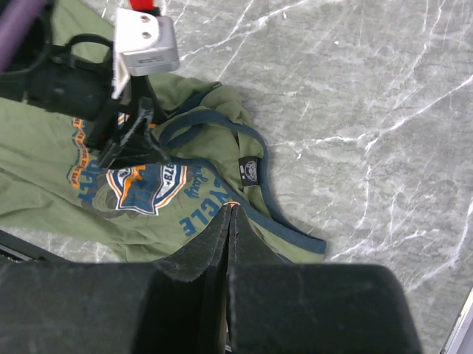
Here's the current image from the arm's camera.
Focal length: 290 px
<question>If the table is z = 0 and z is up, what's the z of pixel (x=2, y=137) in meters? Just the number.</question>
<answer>0.016</answer>
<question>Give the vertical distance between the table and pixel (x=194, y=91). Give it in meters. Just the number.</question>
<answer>0.026</answer>
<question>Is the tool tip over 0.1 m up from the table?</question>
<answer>Yes.</answer>
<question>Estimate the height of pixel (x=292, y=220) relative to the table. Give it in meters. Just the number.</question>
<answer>0.000</answer>
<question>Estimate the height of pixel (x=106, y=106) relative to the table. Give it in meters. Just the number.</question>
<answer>0.156</answer>
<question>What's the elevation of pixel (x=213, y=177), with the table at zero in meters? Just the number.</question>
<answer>0.018</answer>
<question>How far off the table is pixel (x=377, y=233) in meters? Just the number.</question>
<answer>0.000</answer>
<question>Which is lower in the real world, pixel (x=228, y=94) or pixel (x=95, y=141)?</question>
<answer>pixel (x=228, y=94)</answer>
